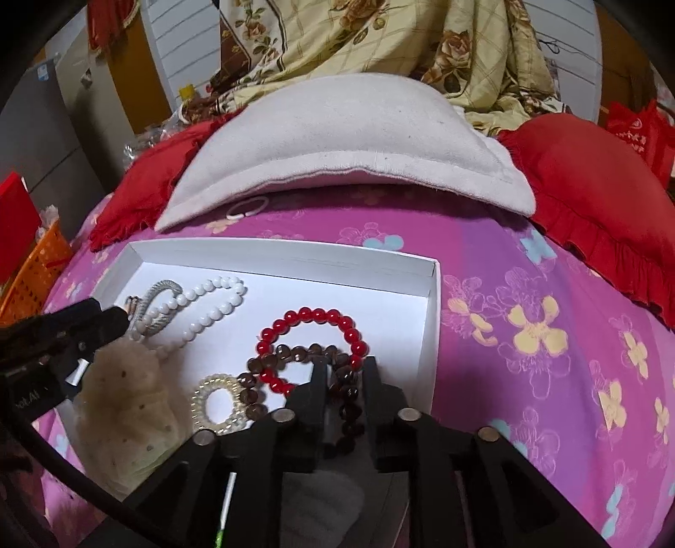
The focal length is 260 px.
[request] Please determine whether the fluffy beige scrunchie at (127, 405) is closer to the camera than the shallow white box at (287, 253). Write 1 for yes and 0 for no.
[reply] 1
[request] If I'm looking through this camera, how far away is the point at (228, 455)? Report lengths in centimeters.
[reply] 6.4 centimeters
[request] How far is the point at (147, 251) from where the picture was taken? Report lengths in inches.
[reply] 9.5 inches
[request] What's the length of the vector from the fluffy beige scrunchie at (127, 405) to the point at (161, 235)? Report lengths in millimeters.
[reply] 261 millimeters
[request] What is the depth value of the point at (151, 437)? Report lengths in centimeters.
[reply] 10.4 centimeters
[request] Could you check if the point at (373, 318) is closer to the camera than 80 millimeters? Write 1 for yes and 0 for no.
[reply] 0
